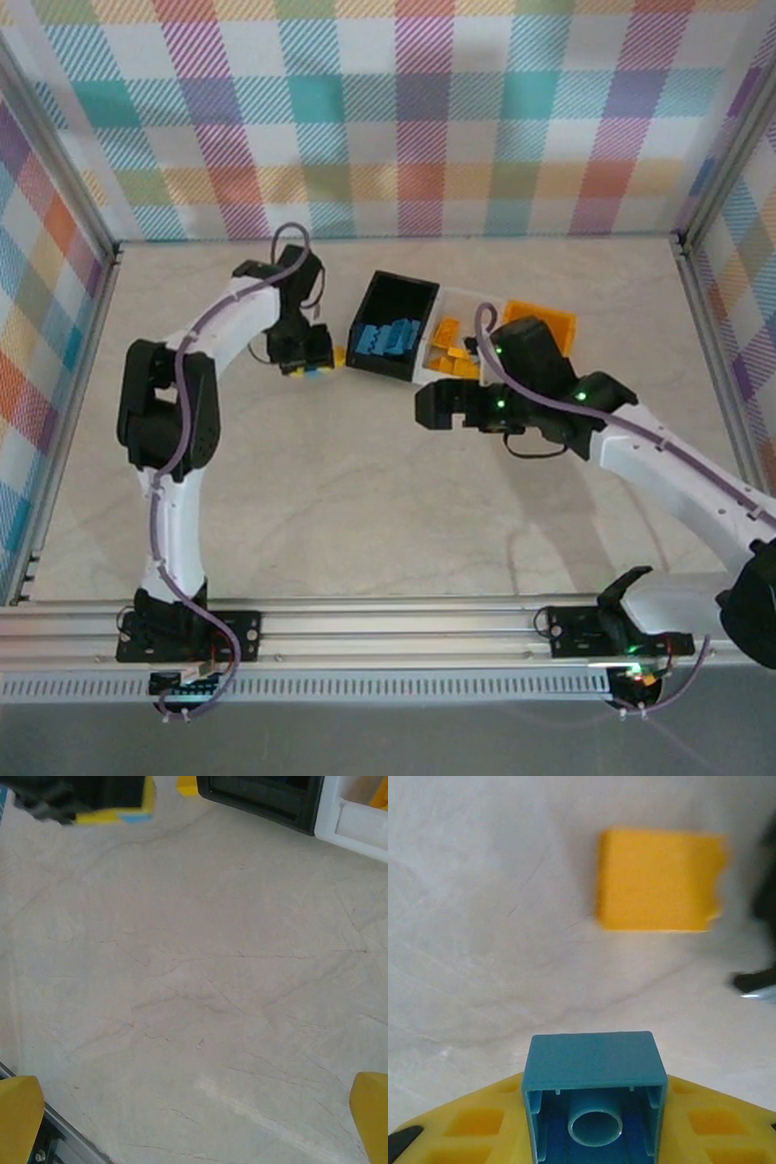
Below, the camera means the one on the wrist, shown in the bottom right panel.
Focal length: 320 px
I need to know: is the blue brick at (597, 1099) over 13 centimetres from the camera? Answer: no
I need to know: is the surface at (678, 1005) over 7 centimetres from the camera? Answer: yes
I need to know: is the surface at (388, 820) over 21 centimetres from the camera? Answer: no
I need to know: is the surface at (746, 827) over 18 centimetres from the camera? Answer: no
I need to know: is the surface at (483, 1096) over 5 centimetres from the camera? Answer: yes
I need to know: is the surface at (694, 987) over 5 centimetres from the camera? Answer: yes
